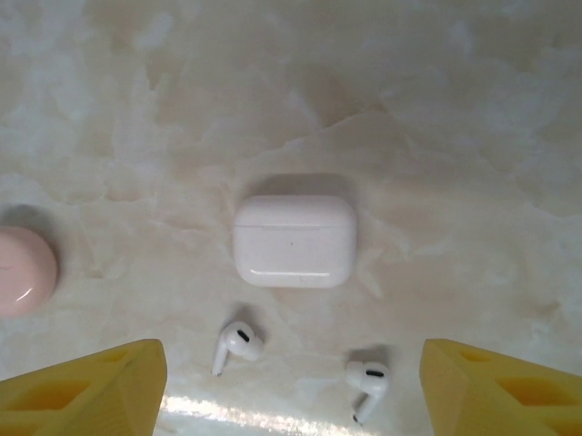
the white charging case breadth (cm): 6
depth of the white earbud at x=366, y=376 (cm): 17
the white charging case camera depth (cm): 17
